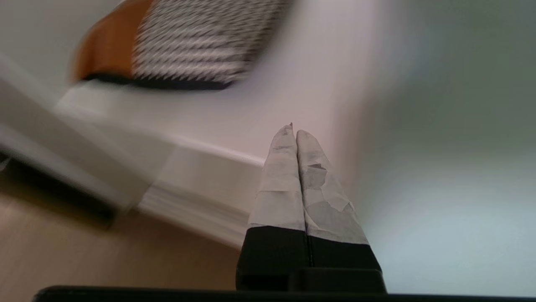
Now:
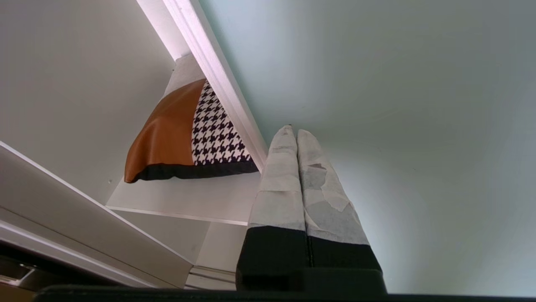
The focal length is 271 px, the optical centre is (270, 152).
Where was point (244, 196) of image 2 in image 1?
[189, 116]
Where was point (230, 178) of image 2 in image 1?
[180, 98]
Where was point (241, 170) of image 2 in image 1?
[186, 88]
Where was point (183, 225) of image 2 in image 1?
[146, 142]
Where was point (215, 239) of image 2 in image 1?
[178, 162]
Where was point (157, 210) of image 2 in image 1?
[105, 116]
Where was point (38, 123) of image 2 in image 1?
out of view
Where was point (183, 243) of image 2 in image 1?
[143, 159]
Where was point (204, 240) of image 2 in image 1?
[167, 161]
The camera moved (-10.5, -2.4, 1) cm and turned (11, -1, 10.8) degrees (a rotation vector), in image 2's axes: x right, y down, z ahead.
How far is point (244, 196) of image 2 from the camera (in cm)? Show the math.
Same point in image 1: (189, 116)
Lens distortion: small
With the camera's turn undone = (189, 116) rotated by (-11, 1, -10.8) degrees = (194, 183)
Disparity in x = 194 - 244 = -50 px
Pixels from centre = 194 - 270 = -76 px
Depth = (focal length × move right - pixels from centre × move ahead) / disparity = (271 × (-10.5) - (-76) × 1) / (-50) = (-2845.5 - (-76)) / (-50) = -2769.5 / (-50) = 55.4 cm
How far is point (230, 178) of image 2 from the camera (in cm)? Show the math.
Same point in image 1: (180, 98)
Lens distortion: small
With the camera's turn undone = (180, 98) rotated by (-11, 1, -10.8) degrees = (183, 168)
Disparity in x = 183 - 230 = -47 px
Pixels from centre = 183 - 270 = -87 px
Depth = (focal length × move right - pixels from centre × move ahead) / disparity = (271 × (-10.5) - (-87) × 1) / (-47) = (-2845.5 - (-87)) / (-47) = -2758.5 / (-47) = 58.7 cm
